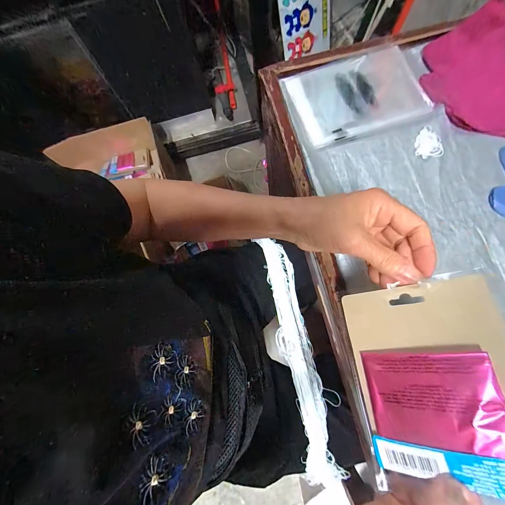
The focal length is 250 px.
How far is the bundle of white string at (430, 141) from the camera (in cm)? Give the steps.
Edge pixels: (426, 126), (426, 159)
Actual size ≈ 4.9 cm
Size in the image = 159 - 126 = 33 px
Depth = focal length × actual size / size in the image = 250 × 4.9 / 33 = 37.1 cm
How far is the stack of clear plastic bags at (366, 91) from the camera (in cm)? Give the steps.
Edge pixels: (297, 115), (416, 78)
Actual size ≈ 19.5 cm
Size in the image = √((416 - 297)² + (115 - 78)²) = 125 px
Depth = focal length × actual size / size in the image = 250 × 19.5 / 125 = 39.0 cm
